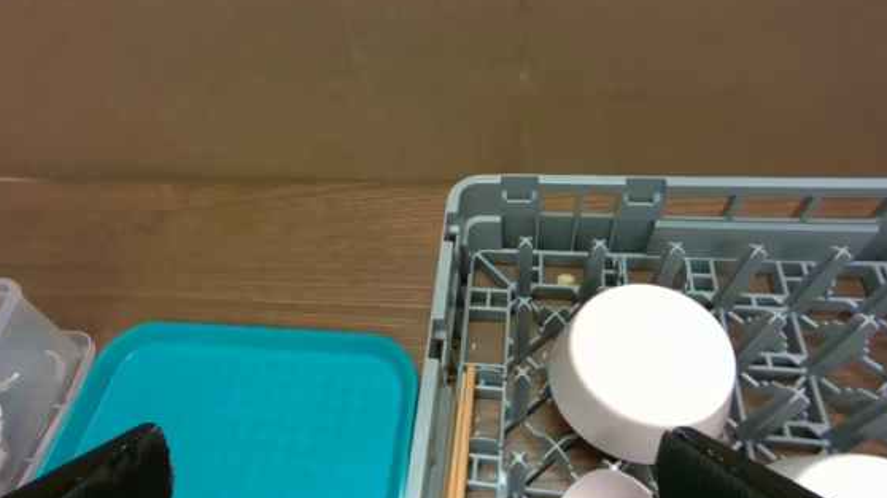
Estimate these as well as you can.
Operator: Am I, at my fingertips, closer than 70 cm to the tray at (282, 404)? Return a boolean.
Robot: true
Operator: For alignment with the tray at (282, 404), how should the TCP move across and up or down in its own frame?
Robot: left 11.2 cm, down 21.6 cm
